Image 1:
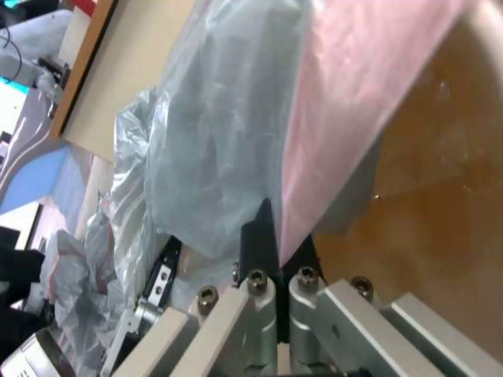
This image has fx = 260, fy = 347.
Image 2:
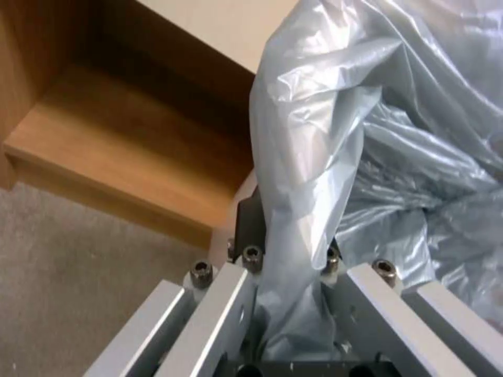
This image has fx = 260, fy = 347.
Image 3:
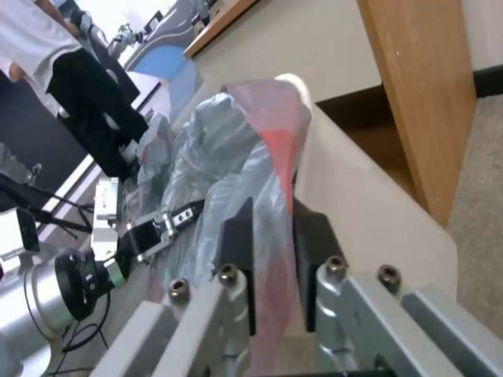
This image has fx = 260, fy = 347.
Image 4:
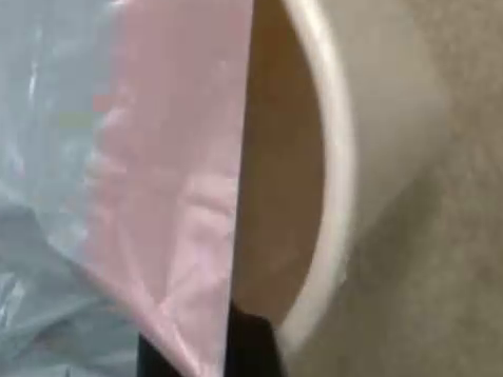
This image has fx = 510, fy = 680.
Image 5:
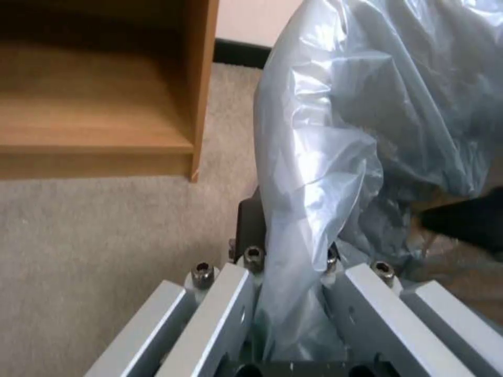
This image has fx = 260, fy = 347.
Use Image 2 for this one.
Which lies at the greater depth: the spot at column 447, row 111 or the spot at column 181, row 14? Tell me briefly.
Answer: The spot at column 181, row 14 sits farther back.
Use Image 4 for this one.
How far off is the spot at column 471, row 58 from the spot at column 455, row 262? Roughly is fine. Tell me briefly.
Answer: 143 mm or so.
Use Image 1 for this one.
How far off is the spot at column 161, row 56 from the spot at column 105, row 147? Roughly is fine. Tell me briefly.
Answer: Around 222 mm, point to point.
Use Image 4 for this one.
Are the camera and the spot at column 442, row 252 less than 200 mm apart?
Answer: nope
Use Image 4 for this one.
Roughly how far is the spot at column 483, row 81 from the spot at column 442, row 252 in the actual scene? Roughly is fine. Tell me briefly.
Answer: It's about 119 mm.
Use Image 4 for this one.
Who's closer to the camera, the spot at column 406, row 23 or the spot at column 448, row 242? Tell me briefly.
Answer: Pretty sure it's the spot at column 448, row 242.
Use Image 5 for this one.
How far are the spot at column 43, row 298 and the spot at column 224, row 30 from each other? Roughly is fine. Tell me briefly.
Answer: I get 594 mm.
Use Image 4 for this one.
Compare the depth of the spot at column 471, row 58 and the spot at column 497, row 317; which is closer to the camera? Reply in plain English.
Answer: The spot at column 497, row 317, by the look of it.
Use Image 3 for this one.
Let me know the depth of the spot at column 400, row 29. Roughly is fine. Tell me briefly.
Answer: Estimated at 363 mm.
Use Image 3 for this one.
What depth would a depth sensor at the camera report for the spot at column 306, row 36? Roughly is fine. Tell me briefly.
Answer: Estimated at 396 mm.
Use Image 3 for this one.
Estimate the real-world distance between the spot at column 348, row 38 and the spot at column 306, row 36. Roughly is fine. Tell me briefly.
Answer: Roughly 67 mm in a straight line.
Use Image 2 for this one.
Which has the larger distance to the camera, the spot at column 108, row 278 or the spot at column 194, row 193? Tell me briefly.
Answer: The spot at column 194, row 193, I'd say.
